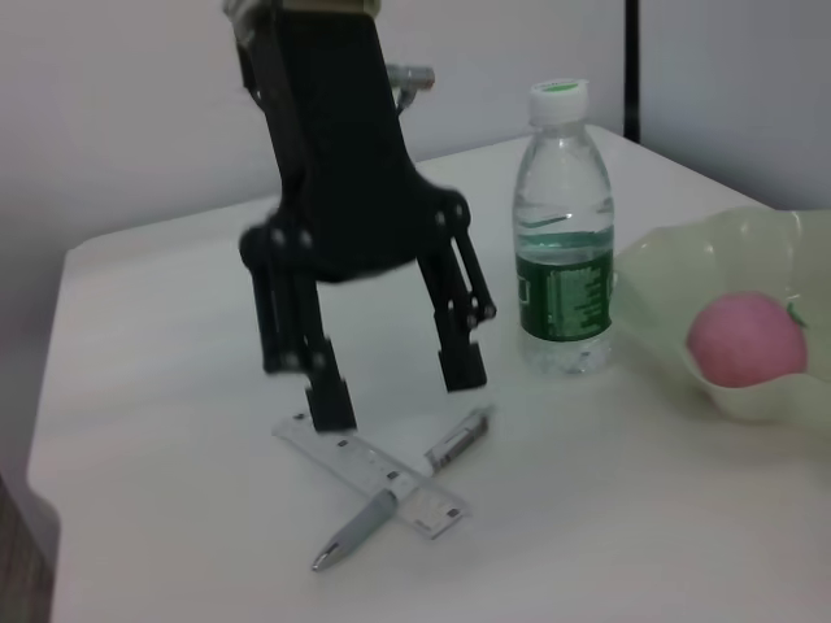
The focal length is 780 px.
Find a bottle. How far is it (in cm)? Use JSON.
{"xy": [564, 207], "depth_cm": 44.5}
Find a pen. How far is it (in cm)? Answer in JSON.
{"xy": [382, 506], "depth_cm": 40.8}
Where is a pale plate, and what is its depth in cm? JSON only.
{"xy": [745, 249], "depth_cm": 53.6}
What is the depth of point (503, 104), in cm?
88.7
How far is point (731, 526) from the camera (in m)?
0.377
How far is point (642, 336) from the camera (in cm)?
44.6
